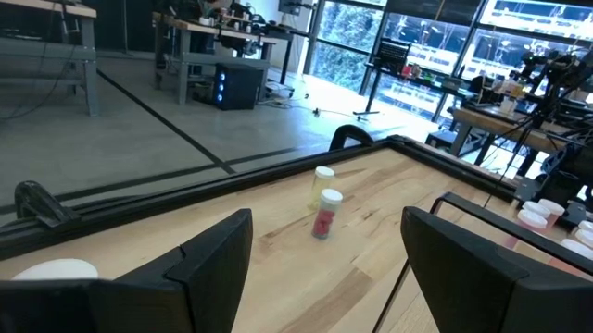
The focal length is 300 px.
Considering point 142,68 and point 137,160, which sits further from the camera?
point 142,68

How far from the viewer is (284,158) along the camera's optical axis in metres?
2.430

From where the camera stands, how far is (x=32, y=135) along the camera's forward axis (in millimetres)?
1926

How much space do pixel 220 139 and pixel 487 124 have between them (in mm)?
1915

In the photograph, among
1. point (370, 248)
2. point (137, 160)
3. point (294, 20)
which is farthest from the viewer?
point (294, 20)

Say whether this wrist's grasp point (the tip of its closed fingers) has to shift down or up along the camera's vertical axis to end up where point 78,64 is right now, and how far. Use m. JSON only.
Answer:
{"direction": "up", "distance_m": 0.813}

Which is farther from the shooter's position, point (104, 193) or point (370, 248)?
point (104, 193)

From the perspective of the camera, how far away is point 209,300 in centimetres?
7.0

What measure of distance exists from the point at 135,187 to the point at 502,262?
1.899 metres

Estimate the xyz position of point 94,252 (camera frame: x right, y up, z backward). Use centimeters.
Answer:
(-20.4, -8.2, -29.5)

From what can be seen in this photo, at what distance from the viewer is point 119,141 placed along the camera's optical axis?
2118 millimetres

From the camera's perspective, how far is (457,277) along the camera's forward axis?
7.4cm

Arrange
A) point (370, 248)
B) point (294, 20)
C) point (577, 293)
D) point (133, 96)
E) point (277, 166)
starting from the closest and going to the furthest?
point (577, 293) → point (370, 248) → point (277, 166) → point (133, 96) → point (294, 20)

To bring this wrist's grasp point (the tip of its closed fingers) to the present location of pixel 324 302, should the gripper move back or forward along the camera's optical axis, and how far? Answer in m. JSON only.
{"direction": "forward", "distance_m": 0.193}

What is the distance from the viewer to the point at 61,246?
0.957ft

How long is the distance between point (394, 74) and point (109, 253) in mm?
3499

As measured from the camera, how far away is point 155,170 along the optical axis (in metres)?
1.880

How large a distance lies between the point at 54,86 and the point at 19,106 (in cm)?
42.7

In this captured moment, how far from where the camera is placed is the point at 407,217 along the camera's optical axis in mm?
102

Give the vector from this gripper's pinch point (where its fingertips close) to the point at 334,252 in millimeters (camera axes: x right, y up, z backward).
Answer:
(35, -86, -266)

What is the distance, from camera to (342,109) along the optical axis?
3835mm

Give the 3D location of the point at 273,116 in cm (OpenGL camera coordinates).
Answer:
(-28.7, 60.3, -339.8)

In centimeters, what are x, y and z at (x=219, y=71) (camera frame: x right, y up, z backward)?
(-82.4, 100.6, -307.8)

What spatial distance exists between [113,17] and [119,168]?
2.656 metres

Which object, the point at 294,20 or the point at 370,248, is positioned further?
the point at 294,20

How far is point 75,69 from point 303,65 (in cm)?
298.4

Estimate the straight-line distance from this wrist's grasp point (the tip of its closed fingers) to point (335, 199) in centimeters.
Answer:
26.1
